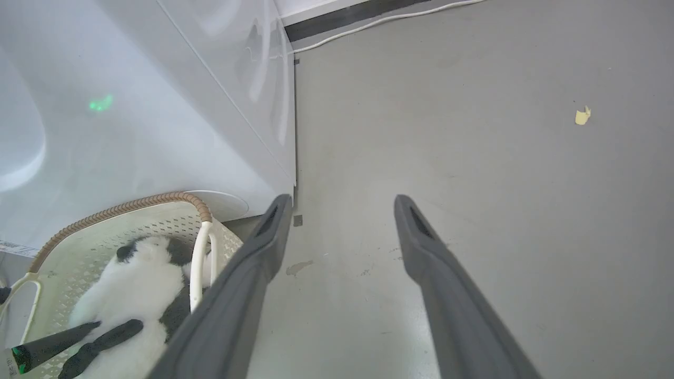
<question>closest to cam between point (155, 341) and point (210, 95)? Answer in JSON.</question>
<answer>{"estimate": "point (210, 95)"}</answer>
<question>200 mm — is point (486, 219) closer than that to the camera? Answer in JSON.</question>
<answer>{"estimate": false}</answer>
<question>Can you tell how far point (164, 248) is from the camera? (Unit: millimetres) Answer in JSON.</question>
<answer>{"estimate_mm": 375}</answer>
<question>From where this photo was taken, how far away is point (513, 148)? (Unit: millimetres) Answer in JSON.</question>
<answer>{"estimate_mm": 416}</answer>
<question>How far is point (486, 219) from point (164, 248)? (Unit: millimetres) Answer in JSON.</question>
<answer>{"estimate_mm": 476}</answer>
